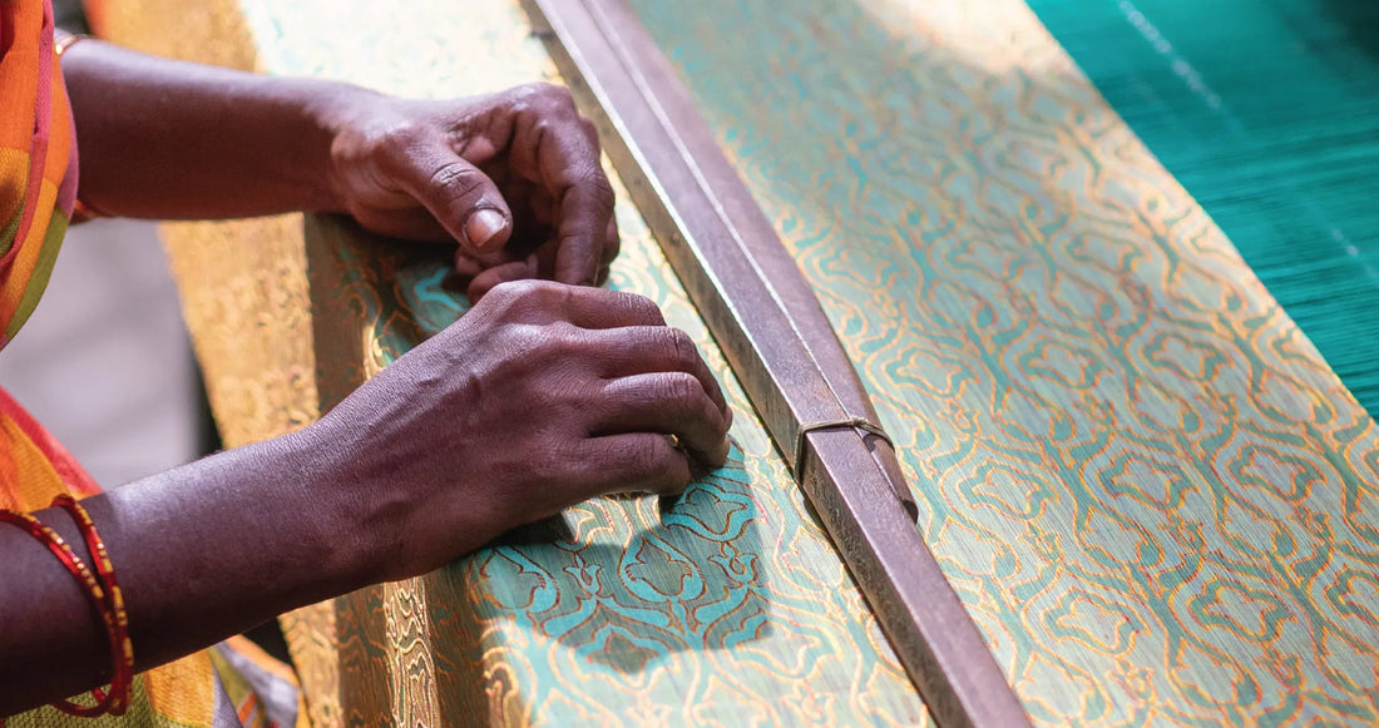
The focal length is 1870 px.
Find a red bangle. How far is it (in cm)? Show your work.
Location: (110, 604)
Edge pixels: (67, 494), (127, 709)
Span in pixels = sqrt((127 - 67)**2 + (709 - 494)**2) = 223 px
Physical span ~ 6.3 cm
Depth = focal length * physical span / span in pixels = 1870 * 6.3 / 223 = 52.8 cm
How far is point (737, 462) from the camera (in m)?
0.593
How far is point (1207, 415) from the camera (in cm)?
61.6
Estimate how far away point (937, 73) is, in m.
0.767
